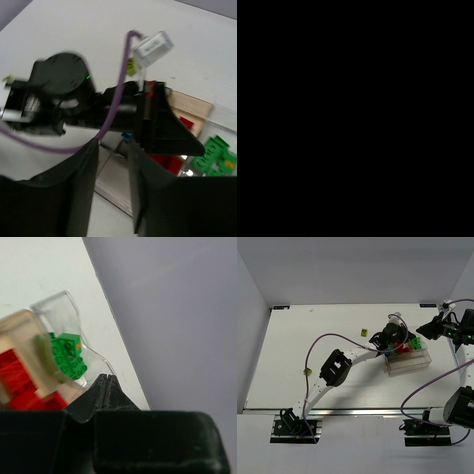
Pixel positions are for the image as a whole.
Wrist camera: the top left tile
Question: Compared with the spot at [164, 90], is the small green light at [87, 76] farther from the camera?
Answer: no

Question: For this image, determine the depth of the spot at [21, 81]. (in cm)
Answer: about 28.0cm

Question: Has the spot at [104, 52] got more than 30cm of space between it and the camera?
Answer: yes

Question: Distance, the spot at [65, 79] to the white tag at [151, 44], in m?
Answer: about 0.104m

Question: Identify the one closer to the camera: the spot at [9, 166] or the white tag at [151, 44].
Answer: the white tag at [151, 44]

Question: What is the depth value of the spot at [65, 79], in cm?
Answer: about 20.4cm

